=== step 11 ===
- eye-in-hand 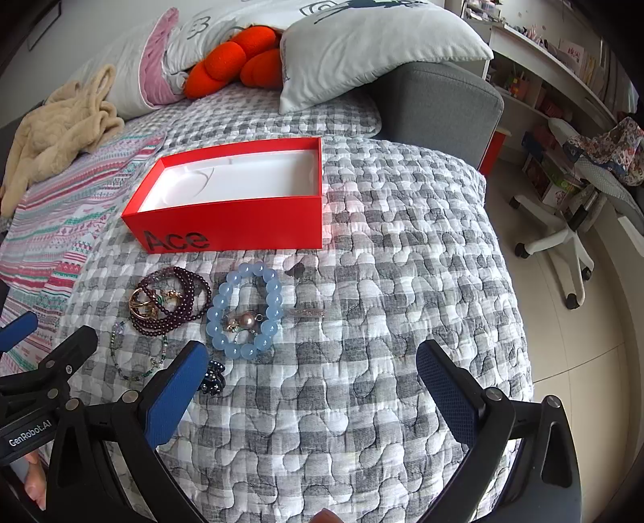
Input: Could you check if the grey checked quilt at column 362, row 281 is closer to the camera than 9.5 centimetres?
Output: Nope.
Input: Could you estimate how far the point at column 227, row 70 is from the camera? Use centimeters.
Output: 49.0 centimetres.
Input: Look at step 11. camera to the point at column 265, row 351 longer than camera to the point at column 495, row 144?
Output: Nope.
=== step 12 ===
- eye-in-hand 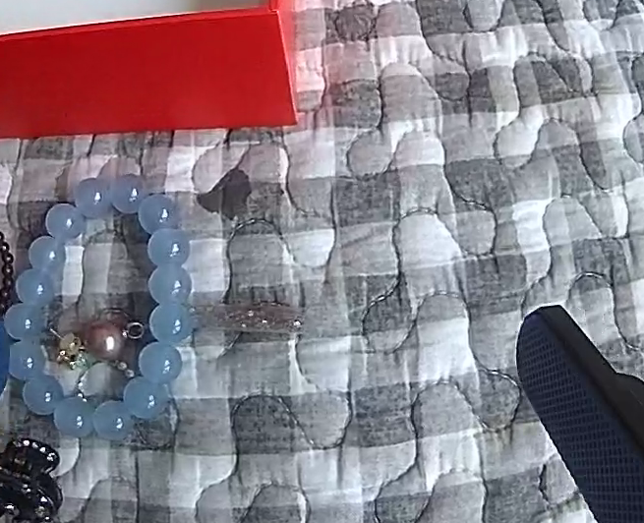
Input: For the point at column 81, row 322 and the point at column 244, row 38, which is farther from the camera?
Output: The point at column 81, row 322.
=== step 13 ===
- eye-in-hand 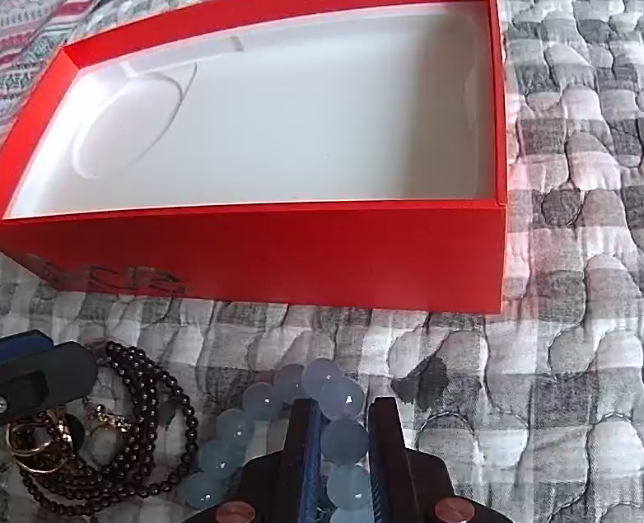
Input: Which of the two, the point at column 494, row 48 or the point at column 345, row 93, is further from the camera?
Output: The point at column 345, row 93.
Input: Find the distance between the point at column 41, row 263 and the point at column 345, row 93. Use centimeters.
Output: 12.7 centimetres.
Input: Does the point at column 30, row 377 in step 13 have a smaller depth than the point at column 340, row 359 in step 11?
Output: Yep.
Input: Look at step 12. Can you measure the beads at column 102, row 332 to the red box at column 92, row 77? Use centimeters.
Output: 7.2 centimetres.
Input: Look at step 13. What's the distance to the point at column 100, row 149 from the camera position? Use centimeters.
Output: 18.1 centimetres.
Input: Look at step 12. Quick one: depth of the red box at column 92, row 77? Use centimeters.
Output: 14.9 centimetres.
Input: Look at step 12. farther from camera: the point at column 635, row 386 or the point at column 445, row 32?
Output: The point at column 445, row 32.
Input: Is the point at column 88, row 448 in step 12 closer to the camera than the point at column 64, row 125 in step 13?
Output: Yep.
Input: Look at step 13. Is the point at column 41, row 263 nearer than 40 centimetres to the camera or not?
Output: Yep.
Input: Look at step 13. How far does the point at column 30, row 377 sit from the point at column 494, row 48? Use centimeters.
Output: 15.8 centimetres.
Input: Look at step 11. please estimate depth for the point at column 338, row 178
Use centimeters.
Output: 26.4 centimetres.
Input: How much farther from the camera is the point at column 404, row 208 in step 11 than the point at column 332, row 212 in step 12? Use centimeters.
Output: 6.2 centimetres.
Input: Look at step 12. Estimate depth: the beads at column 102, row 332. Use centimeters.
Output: 16.5 centimetres.
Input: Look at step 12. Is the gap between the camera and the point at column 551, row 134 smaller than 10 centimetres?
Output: Nope.
